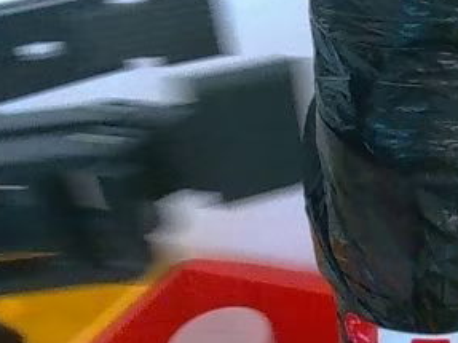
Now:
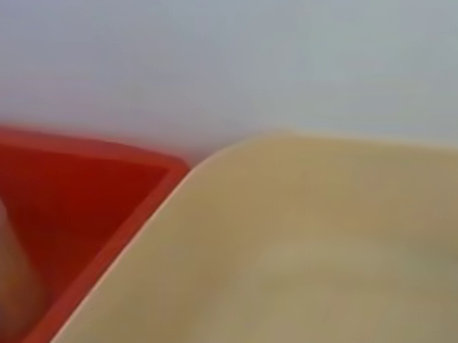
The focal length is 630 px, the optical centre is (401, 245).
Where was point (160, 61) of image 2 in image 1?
hidden
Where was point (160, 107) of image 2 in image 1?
hidden
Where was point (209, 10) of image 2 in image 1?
out of view
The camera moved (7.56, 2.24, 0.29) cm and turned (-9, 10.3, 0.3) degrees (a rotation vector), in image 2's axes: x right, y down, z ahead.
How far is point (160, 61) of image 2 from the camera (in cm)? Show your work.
In image 1: hidden, so can't triangulate
Estimated depth ≈ 33.2 cm
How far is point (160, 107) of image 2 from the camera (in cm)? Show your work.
In image 1: hidden, so can't triangulate
Estimated depth ≈ 35.5 cm
